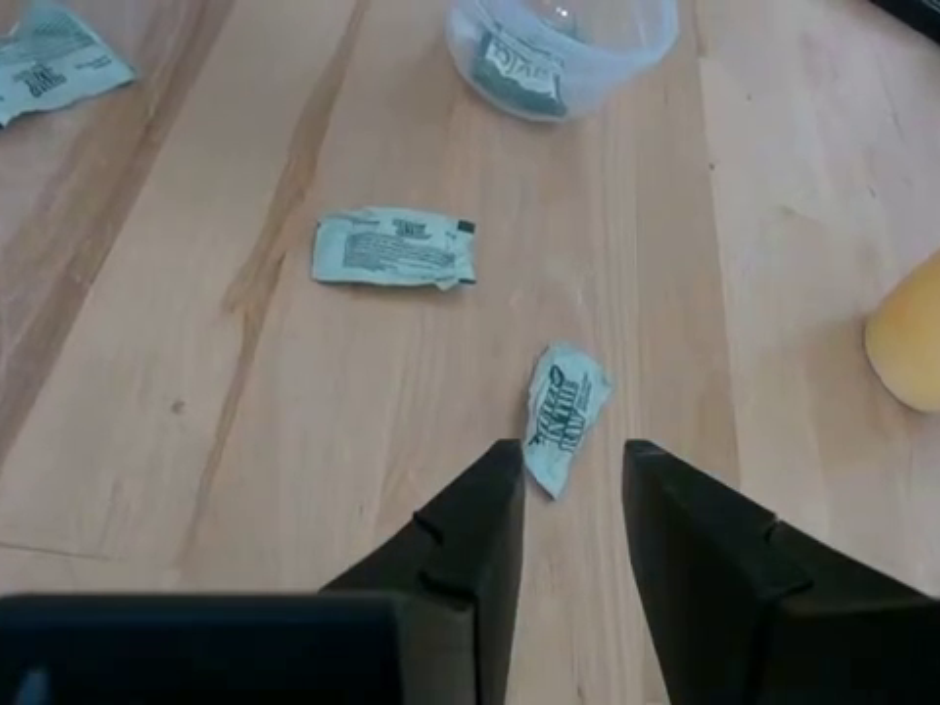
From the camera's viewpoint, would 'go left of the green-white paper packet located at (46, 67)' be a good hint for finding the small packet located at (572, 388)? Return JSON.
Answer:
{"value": "no"}
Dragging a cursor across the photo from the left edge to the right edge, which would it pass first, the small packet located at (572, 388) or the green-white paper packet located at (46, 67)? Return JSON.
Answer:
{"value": "the green-white paper packet"}
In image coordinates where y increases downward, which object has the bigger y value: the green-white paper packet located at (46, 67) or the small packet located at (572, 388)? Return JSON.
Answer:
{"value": "the small packet"}
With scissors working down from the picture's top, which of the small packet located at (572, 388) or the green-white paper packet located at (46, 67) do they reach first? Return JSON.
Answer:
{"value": "the green-white paper packet"}
